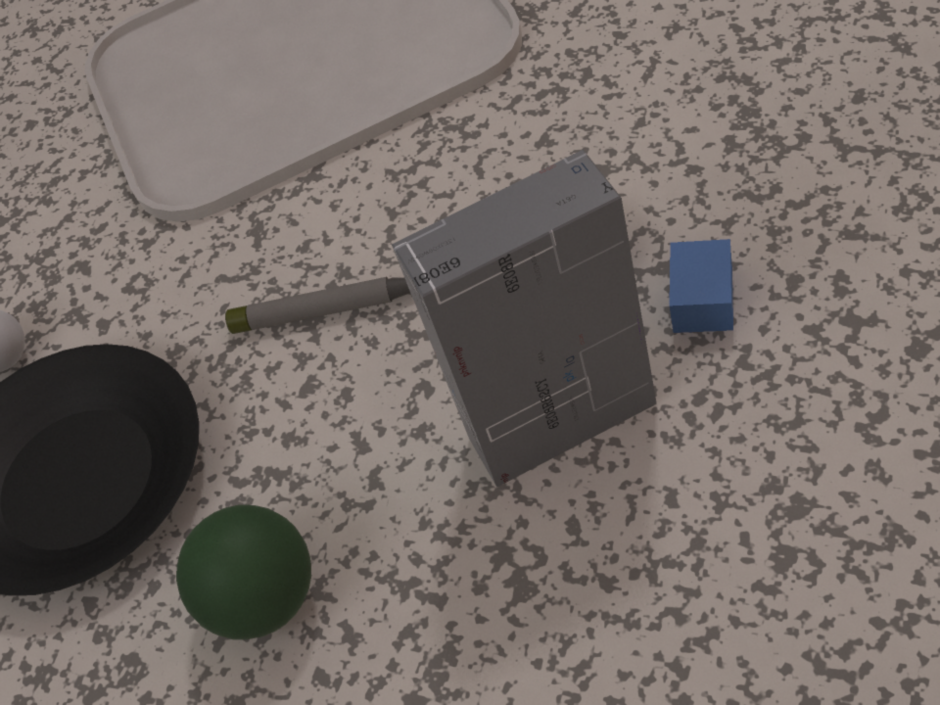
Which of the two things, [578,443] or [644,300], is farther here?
[644,300]

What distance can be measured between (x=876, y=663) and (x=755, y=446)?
12.7cm

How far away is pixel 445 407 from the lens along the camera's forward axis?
71.6 centimetres

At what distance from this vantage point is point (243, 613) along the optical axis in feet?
2.01

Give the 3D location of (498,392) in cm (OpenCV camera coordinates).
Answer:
(1.4, 1.9, 61.9)

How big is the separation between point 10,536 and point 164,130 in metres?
0.32

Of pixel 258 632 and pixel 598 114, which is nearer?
pixel 258 632

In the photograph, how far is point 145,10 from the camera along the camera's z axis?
0.98 metres

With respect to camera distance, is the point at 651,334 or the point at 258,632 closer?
the point at 258,632

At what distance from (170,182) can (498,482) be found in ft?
1.13

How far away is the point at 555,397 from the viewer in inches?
25.31

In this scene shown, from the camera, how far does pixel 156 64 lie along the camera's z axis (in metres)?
0.95

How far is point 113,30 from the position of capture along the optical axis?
0.97 metres

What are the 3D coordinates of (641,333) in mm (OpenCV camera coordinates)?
(85, -9, 636)

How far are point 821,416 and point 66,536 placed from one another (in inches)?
16.36

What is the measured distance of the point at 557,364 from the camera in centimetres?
62.4

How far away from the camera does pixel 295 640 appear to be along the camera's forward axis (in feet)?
2.14
